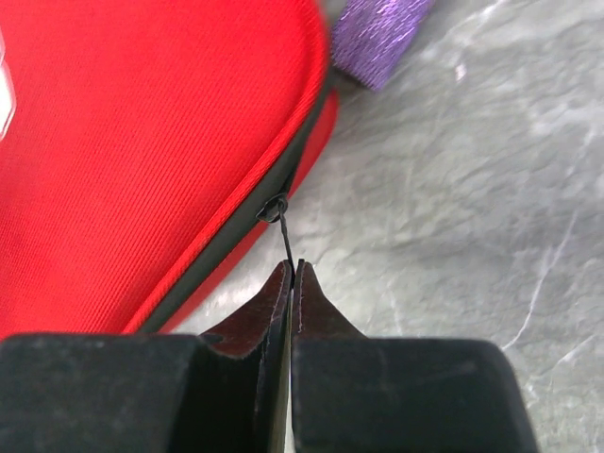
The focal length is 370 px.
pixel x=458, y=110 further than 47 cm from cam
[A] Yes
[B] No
[B]
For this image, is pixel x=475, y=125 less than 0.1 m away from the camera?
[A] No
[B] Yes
[A]
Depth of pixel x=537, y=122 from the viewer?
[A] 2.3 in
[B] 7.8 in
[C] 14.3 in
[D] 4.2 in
[B]
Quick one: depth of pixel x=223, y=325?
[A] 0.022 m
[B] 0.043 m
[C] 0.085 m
[C]
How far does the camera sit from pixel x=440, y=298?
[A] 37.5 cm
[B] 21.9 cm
[B]
